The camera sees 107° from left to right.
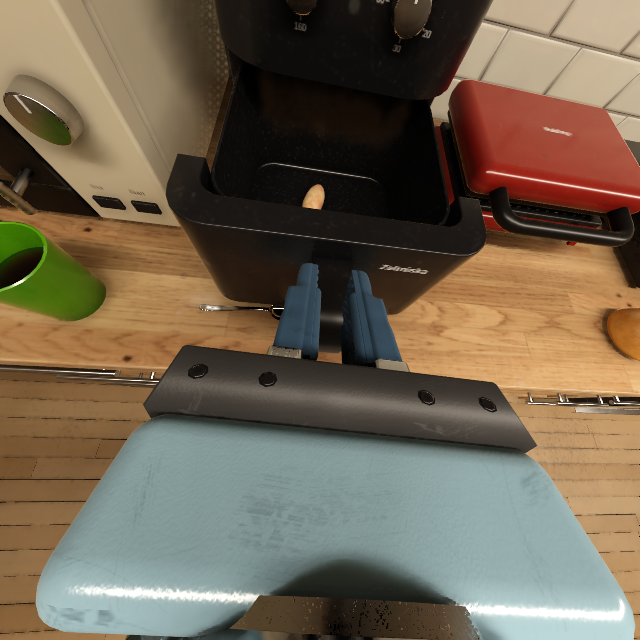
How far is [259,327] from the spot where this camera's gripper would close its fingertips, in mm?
197

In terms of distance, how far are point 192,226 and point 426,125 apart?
0.961 ft

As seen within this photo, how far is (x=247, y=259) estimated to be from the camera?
0.212m

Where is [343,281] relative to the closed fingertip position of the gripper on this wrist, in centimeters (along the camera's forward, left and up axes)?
(5.0, -1.3, 1.1)

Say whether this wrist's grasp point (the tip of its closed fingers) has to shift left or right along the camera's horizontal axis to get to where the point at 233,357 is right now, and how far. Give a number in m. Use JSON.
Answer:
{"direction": "left", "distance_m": 0.031}

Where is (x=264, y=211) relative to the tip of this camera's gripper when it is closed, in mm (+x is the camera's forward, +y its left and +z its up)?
(31, 50, 63)

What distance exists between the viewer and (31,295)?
0.229m

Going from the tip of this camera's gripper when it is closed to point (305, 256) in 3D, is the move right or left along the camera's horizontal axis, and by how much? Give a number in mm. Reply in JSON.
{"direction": "left", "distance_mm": 20}

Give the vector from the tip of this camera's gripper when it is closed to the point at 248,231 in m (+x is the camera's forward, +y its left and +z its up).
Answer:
(0.025, 0.061, 0.045)

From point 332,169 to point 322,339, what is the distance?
0.328m

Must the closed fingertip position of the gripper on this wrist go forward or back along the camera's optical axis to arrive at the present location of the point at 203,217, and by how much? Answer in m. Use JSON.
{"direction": "forward", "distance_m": 0.022}

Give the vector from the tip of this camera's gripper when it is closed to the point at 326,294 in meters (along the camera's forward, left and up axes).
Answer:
(0.044, 0.002, 0.000)

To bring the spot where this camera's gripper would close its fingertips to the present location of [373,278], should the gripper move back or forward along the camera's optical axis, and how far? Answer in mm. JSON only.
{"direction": "forward", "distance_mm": 83}

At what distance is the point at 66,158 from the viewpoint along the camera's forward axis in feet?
0.811

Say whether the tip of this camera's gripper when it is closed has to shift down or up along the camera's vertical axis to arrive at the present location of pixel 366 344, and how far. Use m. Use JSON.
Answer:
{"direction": "down", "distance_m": 0.031}

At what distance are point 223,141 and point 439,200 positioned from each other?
21.8cm

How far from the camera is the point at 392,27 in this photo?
0.679ft

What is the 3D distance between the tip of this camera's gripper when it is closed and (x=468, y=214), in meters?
0.160

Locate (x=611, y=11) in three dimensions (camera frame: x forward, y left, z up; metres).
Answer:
(0.398, -0.493, 0.522)

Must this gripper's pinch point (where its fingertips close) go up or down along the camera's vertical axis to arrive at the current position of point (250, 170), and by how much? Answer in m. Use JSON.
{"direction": "up", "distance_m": 0.193}
